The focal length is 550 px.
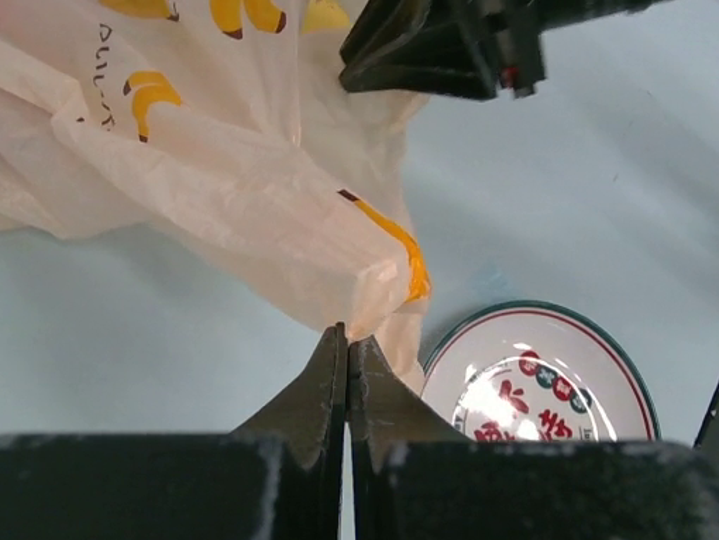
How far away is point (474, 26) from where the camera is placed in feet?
0.668

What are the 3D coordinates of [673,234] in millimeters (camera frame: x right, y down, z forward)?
(273, -31, 479)

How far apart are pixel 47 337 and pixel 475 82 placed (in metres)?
0.282

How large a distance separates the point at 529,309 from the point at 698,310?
0.578 ft

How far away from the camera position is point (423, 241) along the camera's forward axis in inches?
16.19

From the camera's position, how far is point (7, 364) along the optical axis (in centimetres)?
31.6

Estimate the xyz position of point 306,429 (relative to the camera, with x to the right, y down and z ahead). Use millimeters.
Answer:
(-8, 23, 81)

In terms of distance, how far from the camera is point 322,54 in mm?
272

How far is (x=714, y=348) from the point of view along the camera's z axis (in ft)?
1.509

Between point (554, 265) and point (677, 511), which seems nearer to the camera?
point (677, 511)

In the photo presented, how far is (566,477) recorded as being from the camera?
3.3cm

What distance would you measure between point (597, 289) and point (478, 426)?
15.5 cm

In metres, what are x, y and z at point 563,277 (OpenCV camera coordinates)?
(0.161, 0.005, 0.437)

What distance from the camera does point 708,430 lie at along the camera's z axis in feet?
1.437

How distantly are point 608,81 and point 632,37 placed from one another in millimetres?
64

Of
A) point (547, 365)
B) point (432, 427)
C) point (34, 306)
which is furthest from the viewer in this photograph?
point (547, 365)

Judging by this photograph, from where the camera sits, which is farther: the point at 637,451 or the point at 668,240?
the point at 668,240

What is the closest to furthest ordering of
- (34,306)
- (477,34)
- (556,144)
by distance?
(477,34) < (34,306) < (556,144)

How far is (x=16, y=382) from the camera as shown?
0.315 m

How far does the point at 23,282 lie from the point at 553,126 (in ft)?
1.372

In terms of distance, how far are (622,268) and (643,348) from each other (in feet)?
0.220

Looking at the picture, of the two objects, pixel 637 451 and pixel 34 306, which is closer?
pixel 637 451

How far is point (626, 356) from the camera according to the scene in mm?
408
